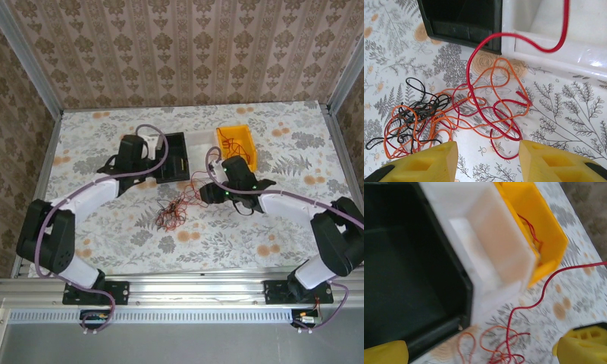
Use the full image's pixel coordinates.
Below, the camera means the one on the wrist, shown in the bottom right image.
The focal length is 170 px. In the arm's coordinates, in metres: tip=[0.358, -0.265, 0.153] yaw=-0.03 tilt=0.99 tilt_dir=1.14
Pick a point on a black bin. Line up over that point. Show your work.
Black bin: at (391, 277)
Where the gripper would land: (423, 355)
Error right in the picture ≈ -0.053 m
Error up in the picture ≈ 0.089 m
Picture right, in the arm's axes = (cos(yaw), sin(yaw)) = (cos(-0.03), sin(-0.03)) = (1.000, -0.030)
Picture up, in the arm's axes = (-sin(yaw), cos(yaw)) = (0.030, 1.000)
Move = error right × picture right + error up × picture up = -0.053 × (1.000, -0.030) + 0.089 × (0.030, 1.000) = (-0.050, 0.091) m
Target = tip + move = (0.358, -0.265) + (-0.050, 0.091) = (0.308, -0.174) m
Distance to move = √((-0.050)² + 0.091²) = 0.104 m
Lined up before moving (within 0.02 m)? 0.104 ≥ 0.02, so no
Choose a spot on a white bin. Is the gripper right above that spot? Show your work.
White bin: at (490, 234)
Where the gripper would land: (423, 355)
Error right in the picture ≈ 0.080 m
Error up in the picture ≈ 0.192 m
Picture right, in the arm's axes = (cos(yaw), sin(yaw)) = (cos(-0.03), sin(-0.03)) = (1.000, -0.030)
Picture up, in the arm's axes = (-sin(yaw), cos(yaw)) = (0.030, 1.000)
Move = error right × picture right + error up × picture up = 0.080 × (1.000, -0.030) + 0.192 × (0.030, 1.000) = (0.086, 0.190) m
Target = tip + move = (0.358, -0.265) + (0.086, 0.190) = (0.444, -0.075) m
Distance to move = √(0.086² + 0.190²) = 0.209 m
Lined up (within 0.02 m)? 0.209 ≥ 0.02, so no
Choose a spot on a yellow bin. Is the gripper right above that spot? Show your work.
Yellow bin: at (552, 246)
Where the gripper would land: (423, 355)
Error right in the picture ≈ 0.219 m
Error up in the picture ≈ 0.204 m
Picture right, in the arm's axes = (cos(yaw), sin(yaw)) = (cos(-0.03), sin(-0.03)) = (1.000, -0.030)
Picture up, in the arm's axes = (-sin(yaw), cos(yaw)) = (0.030, 1.000)
Move = error right × picture right + error up × picture up = 0.219 × (1.000, -0.030) + 0.204 × (0.030, 1.000) = (0.225, 0.197) m
Target = tip + move = (0.358, -0.265) + (0.225, 0.197) = (0.583, -0.068) m
Distance to move = √(0.225² + 0.197²) = 0.299 m
Lined up (within 0.02 m)? 0.299 ≥ 0.02, so no
